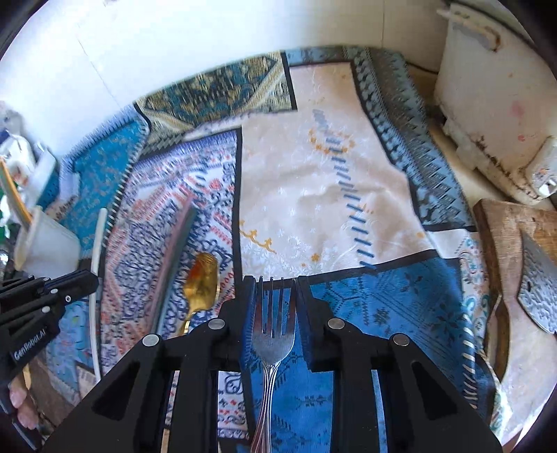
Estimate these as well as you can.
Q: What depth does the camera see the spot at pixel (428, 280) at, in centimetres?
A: 13.4 centimetres.
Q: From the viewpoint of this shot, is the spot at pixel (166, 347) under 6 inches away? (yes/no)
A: Yes.
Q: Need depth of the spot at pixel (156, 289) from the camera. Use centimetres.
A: 17.3 centimetres.
